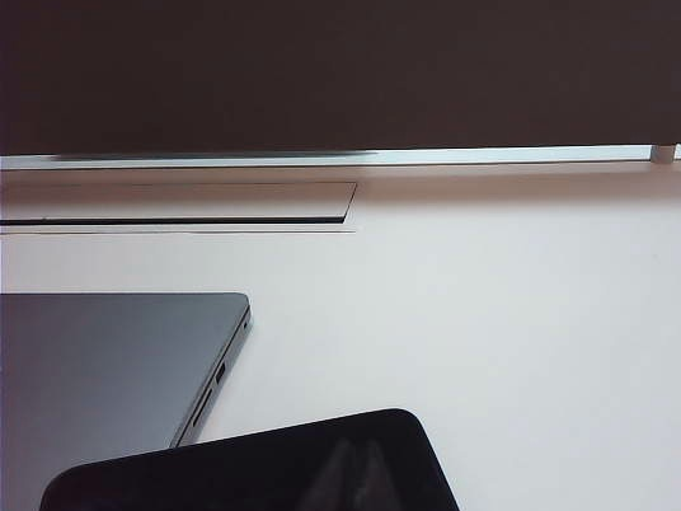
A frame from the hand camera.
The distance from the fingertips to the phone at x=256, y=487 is 7.1 inches.
